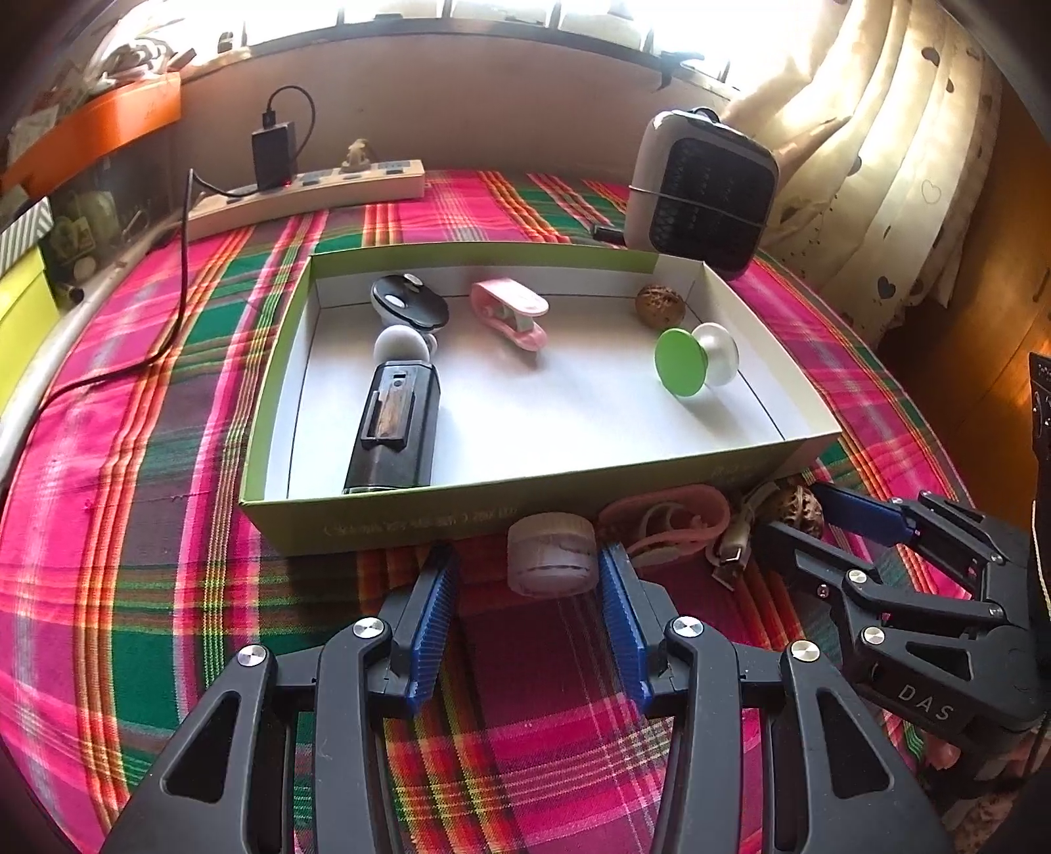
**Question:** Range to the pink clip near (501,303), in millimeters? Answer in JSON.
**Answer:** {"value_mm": 185}

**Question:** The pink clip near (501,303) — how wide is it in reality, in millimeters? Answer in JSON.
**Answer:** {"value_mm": 25}

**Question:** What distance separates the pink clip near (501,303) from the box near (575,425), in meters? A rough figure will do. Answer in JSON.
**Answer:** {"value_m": 0.07}

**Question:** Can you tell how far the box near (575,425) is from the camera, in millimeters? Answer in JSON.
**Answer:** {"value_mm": 168}

